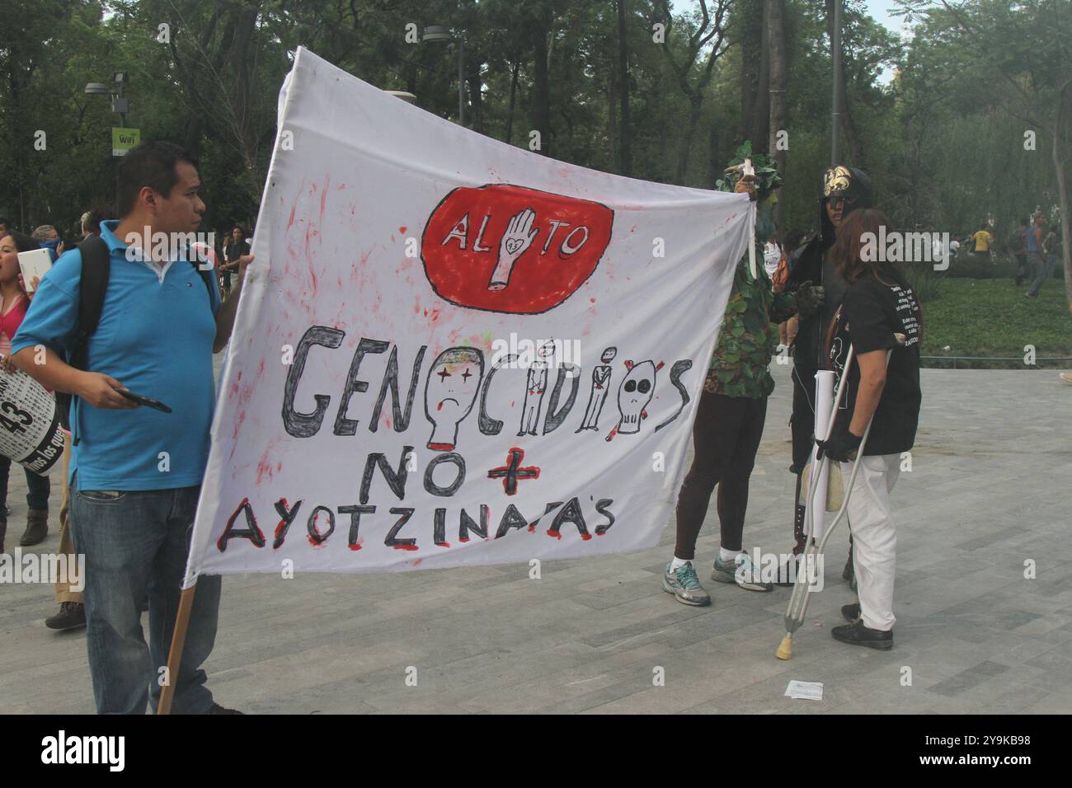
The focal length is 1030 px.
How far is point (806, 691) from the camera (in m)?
4.160
